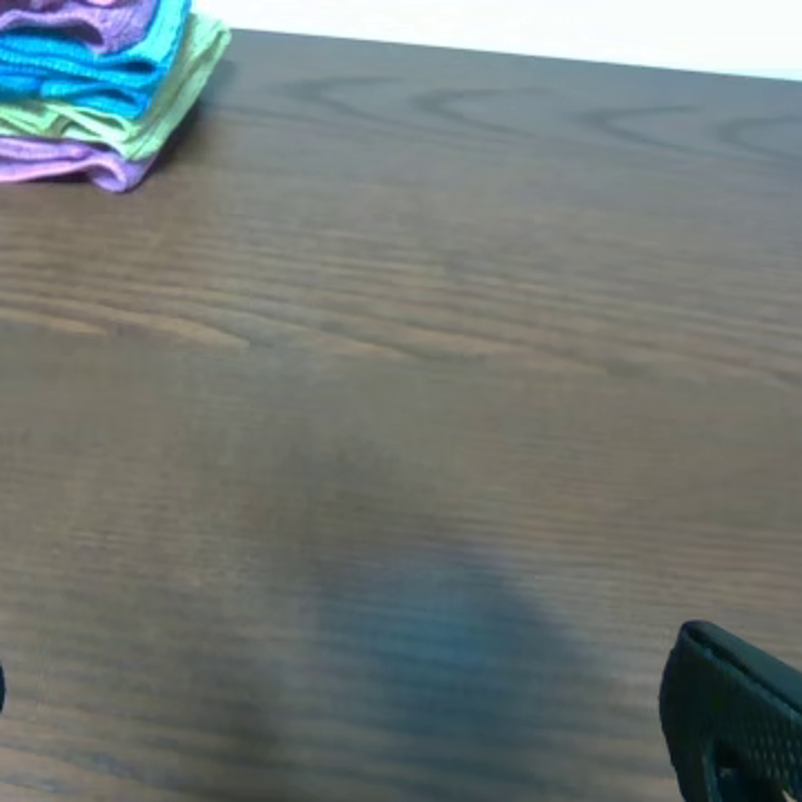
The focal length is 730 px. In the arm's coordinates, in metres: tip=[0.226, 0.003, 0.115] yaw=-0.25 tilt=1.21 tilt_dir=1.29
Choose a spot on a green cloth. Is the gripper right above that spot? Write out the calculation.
Green cloth: at (25, 119)
Where the gripper would land: below the picture
Offset right in the picture ≈ -0.145 m
Offset up in the picture ≈ 0.308 m
Picture right, in the arm's axes = (cos(yaw), sin(yaw)) = (cos(-0.25), sin(-0.25)) = (0.969, -0.247)
Picture up, in the arm's axes = (-sin(yaw), cos(yaw)) = (0.247, 0.969)
Move = offset right · picture right + offset up · picture up = -0.145 · (0.969, -0.247) + 0.308 · (0.247, 0.969) = (-0.064, 0.334) m
Target = tip + move = (0.226, 0.003) + (-0.064, 0.334) = (0.162, 0.337) m
Length of the move = √((-0.064)² + 0.334²) = 0.340 m
Lined up (within 0.02 m)? 0.340 ≥ 0.02, so no
